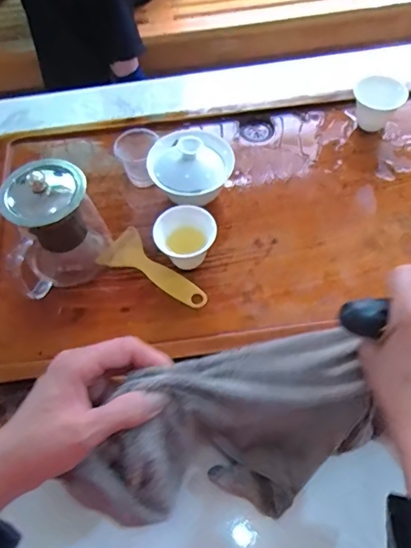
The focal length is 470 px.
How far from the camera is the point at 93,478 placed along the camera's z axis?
12.42 inches

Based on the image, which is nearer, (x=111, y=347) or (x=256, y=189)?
(x=111, y=347)

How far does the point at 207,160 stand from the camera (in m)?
0.482

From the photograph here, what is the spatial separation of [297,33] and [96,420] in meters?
1.014

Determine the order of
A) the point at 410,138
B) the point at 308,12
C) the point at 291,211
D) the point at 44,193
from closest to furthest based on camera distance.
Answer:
the point at 44,193 < the point at 291,211 < the point at 410,138 < the point at 308,12

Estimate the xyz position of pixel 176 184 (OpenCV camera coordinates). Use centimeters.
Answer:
(-3.0, -9.4, 49.2)

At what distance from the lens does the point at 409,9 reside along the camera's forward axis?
1.096 m

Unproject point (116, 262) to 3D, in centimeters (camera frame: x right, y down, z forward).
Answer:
(-9.1, -1.2, 47.7)

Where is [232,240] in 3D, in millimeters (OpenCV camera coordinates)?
(28, -35, 487)

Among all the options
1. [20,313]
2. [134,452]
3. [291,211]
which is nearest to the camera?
[134,452]

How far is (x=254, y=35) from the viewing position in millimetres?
1036

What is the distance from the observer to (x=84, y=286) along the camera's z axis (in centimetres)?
47.1

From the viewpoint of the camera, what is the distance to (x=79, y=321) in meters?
0.459

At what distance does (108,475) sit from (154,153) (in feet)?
1.029

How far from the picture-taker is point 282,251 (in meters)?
0.487

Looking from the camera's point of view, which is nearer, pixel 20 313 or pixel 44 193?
pixel 44 193

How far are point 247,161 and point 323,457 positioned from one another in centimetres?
32.1

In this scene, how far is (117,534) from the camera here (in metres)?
0.405

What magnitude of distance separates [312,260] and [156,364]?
0.707 ft

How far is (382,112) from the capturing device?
0.546 meters

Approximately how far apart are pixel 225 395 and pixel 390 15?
1.104 m

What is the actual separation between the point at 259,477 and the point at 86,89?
1.854ft

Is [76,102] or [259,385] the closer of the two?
[259,385]
